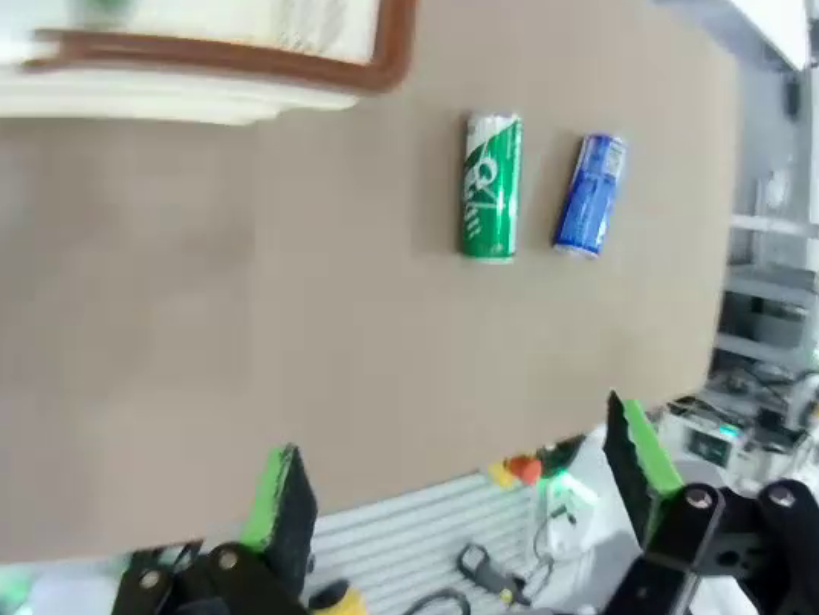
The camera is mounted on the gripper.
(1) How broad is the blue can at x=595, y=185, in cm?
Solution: It measures about 5.1 cm.
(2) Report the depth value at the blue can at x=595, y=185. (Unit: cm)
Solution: I'd estimate 57.5 cm.
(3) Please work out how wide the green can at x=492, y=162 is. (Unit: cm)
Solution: Probably around 5.0 cm.
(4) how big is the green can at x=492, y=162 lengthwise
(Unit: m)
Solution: Best guess, 0.132 m.
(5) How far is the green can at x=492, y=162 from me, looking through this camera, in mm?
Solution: 478 mm or so.
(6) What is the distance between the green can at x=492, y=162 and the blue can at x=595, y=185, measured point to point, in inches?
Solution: Straight line: 6.2 in.
